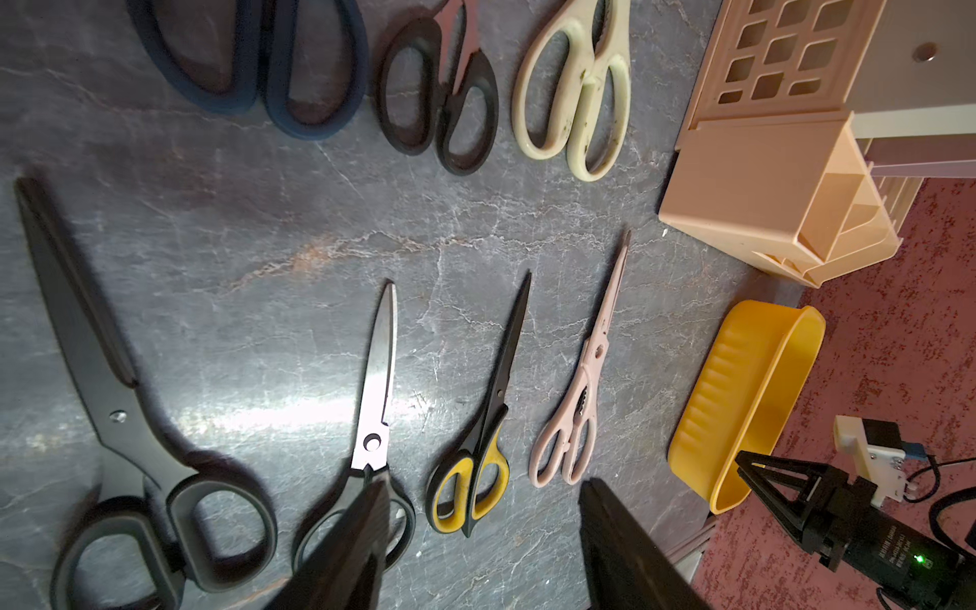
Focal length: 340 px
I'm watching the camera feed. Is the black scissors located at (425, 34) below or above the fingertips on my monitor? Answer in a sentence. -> In the picture, the black scissors located at (425, 34) is above the fingertips.
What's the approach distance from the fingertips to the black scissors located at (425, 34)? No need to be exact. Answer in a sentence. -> It's 112 mm.
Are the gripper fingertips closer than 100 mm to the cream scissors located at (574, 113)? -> No
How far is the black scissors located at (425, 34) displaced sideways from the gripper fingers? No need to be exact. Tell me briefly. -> 24 mm to the left, approximately.
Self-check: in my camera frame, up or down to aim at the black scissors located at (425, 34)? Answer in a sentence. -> Head up to aim at the black scissors located at (425, 34).
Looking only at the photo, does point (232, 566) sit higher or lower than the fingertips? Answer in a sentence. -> In the photo, point (232, 566) appears lower than the fingertips.
